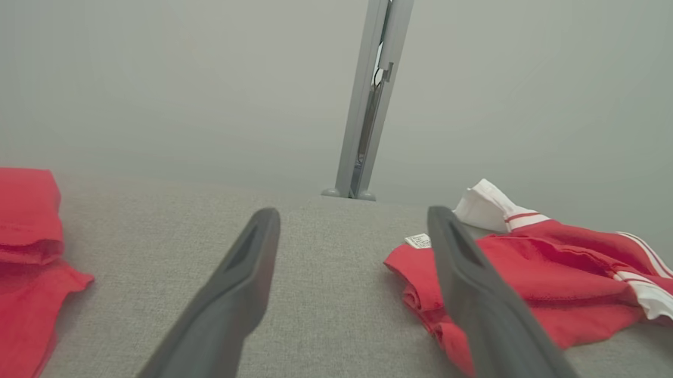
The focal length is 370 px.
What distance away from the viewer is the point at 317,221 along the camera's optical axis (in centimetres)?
39.0

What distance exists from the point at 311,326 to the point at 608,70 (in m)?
0.726

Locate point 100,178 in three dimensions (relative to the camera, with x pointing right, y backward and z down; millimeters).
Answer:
(-254, -413, -11)

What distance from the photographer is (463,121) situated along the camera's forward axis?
2.287 feet

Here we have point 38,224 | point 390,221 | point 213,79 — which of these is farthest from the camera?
point 213,79

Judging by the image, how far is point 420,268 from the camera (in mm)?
279

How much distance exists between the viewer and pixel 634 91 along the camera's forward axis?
673 millimetres

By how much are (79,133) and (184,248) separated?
20.01 inches

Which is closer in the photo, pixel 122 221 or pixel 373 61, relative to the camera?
pixel 122 221

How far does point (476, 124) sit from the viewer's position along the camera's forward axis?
2.297 feet

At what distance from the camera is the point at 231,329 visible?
7.4cm

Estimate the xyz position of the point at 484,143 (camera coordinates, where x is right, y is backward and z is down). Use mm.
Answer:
(289, -719, -89)

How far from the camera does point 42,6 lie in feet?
1.858

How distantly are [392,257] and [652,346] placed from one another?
0.737 feet

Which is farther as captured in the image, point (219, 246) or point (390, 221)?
point (390, 221)

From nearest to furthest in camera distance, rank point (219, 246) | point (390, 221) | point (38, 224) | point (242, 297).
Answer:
1. point (242, 297)
2. point (38, 224)
3. point (219, 246)
4. point (390, 221)

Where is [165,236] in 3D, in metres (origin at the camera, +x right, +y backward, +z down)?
(-0.144, -0.327, 0.040)

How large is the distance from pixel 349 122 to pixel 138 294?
490mm

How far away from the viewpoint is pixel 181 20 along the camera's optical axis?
0.586 meters

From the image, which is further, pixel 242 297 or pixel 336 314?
pixel 336 314

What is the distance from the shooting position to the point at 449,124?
70.0 centimetres

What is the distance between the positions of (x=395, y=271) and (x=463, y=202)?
179mm

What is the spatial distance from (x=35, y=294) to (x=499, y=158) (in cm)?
72.5
